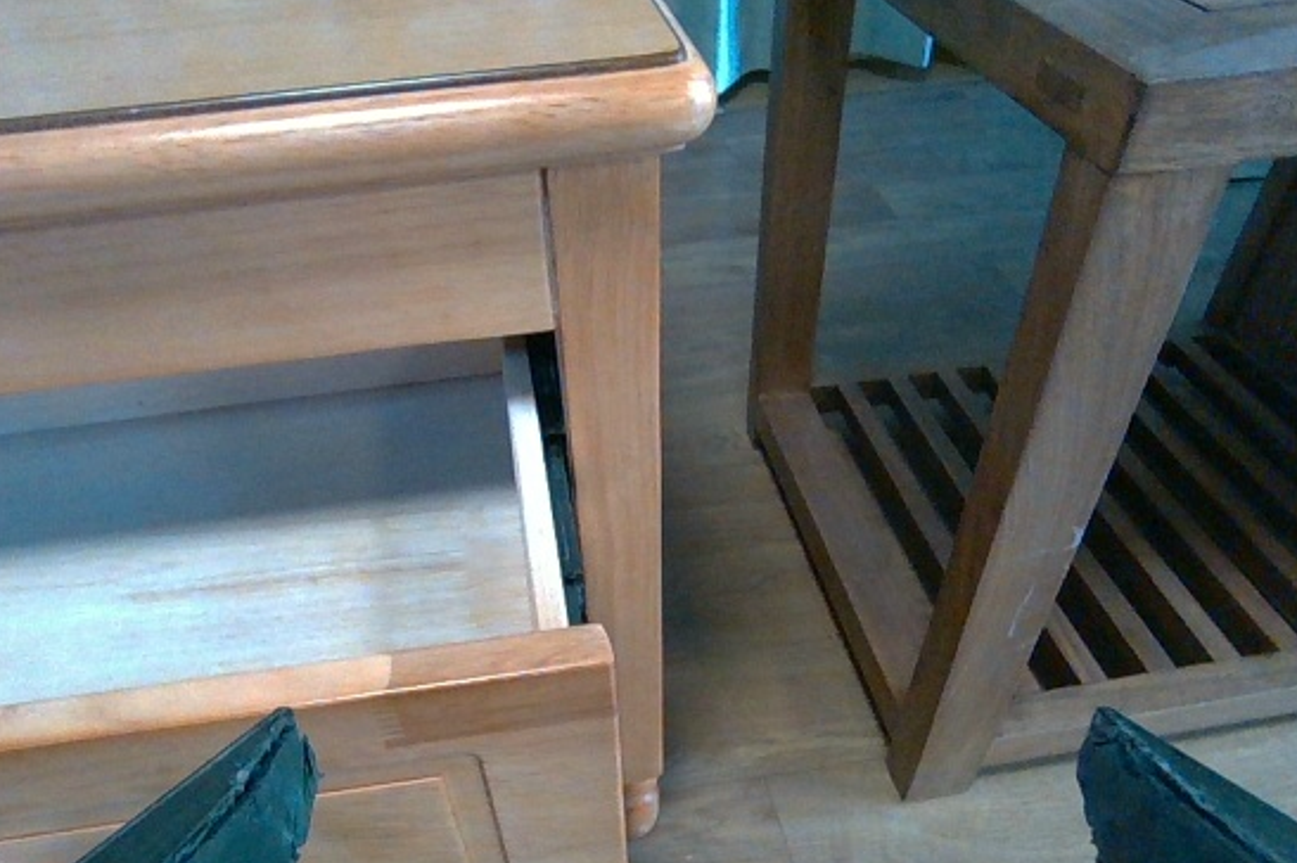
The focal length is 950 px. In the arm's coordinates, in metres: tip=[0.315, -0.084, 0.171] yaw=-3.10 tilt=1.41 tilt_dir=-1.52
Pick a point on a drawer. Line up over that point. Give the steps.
Drawer: at (84, 603)
Where the gripper would land: below the picture
Gap right in the picture ~ -0.242 m
Gap up in the picture ~ 0.226 m
Picture right, in the arm's axes = (cos(yaw), sin(yaw)) = (cos(-3.10), sin(-3.10)) = (-0.999, -0.042)
Picture up, in the arm's axes = (-sin(yaw), cos(yaw)) = (0.042, -0.999)
Move = gap right * picture right + gap up * picture up = -0.242 * (-0.999, -0.042) + 0.226 * (0.042, -0.999) = (0.251, -0.216) m
Goal = tip + move = (0.315, -0.084) + (0.251, -0.216) = (0.566, -0.300) m
Distance to move = sqrt(0.251**2 + (-0.216)**2) = 0.331 m
Lined up before moving (within 0.02 m)? 0.331 >= 0.02, so no
